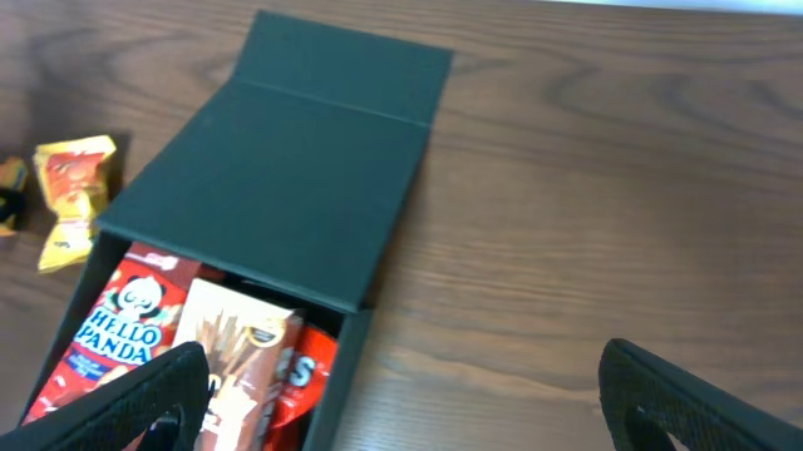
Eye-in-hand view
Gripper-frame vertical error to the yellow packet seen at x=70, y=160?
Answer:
Down 1.1 inches.
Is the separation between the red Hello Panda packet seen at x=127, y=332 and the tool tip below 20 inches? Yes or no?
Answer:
Yes.
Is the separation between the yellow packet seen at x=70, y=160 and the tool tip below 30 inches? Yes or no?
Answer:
Yes.
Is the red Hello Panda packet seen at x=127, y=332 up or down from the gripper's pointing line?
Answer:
Down.
